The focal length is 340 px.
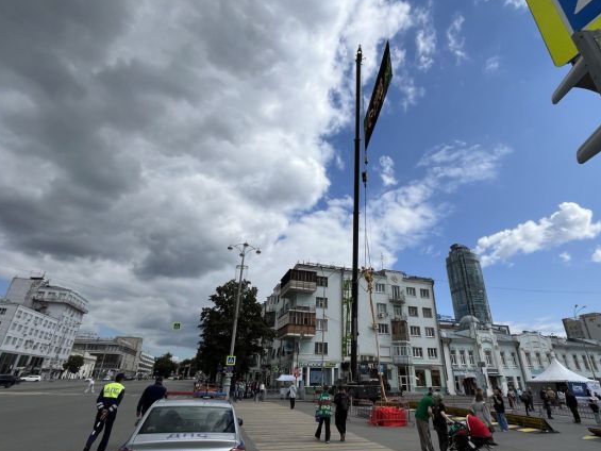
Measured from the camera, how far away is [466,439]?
7.38m

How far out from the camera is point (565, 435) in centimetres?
1214

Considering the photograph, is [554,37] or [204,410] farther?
[204,410]

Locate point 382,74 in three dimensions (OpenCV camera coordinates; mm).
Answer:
(4162, -7431, 17003)

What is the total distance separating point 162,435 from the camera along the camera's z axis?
183 inches

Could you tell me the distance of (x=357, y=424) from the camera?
1532 centimetres

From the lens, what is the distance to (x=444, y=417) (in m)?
8.32

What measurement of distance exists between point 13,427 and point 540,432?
65.7 ft

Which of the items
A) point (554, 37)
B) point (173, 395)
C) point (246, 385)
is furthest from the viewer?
point (246, 385)

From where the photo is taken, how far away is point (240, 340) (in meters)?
36.1

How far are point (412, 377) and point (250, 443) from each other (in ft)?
123

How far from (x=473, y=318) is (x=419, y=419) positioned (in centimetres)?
4847

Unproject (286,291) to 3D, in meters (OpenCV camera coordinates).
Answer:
(-1.61, 8.84, 44.19)

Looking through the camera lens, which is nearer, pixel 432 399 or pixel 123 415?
pixel 432 399

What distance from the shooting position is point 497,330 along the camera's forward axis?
52.8 metres

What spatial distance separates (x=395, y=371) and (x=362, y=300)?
10523mm

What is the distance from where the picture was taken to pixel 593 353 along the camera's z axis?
174ft

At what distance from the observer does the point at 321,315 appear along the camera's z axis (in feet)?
140

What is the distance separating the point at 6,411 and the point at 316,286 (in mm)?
31382

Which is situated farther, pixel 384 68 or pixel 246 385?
pixel 246 385

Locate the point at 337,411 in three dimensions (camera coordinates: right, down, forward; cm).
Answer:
(128, 623, 1092)

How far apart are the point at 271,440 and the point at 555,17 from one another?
41.1 feet

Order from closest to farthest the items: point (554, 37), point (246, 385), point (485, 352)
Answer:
1. point (554, 37)
2. point (246, 385)
3. point (485, 352)
